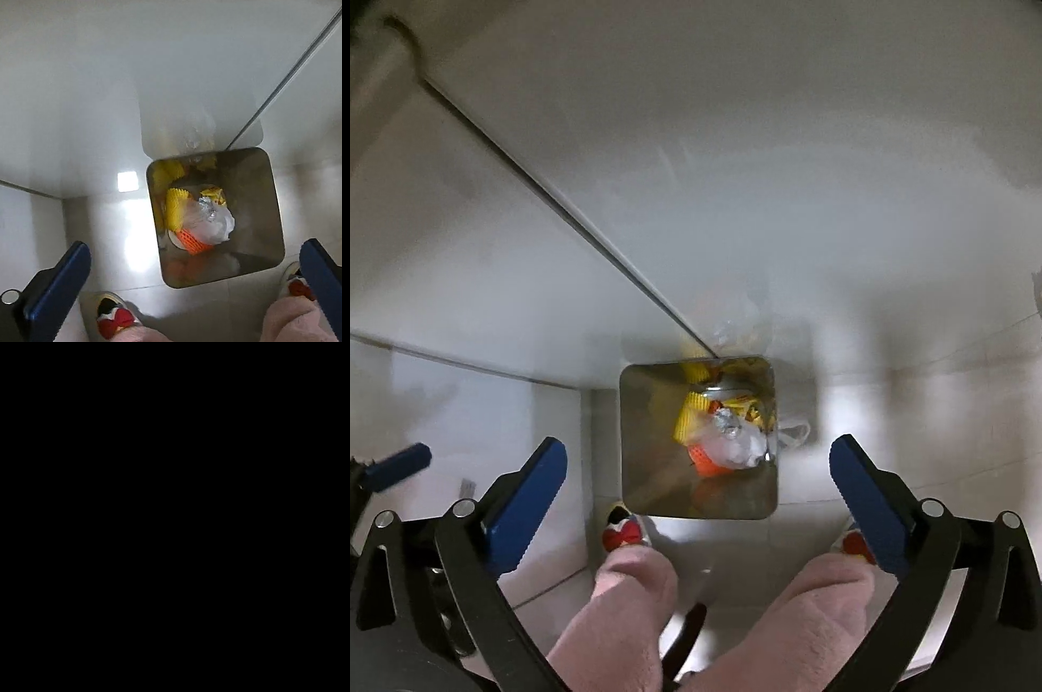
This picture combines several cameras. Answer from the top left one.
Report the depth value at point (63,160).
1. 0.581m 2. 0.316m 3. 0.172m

2

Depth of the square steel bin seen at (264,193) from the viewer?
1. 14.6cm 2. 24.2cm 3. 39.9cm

3

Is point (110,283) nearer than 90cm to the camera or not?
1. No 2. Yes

2

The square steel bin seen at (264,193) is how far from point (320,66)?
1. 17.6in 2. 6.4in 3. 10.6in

3

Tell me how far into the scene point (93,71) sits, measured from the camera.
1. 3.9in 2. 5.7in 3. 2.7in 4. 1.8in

2

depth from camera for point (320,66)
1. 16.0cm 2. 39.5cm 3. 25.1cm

1

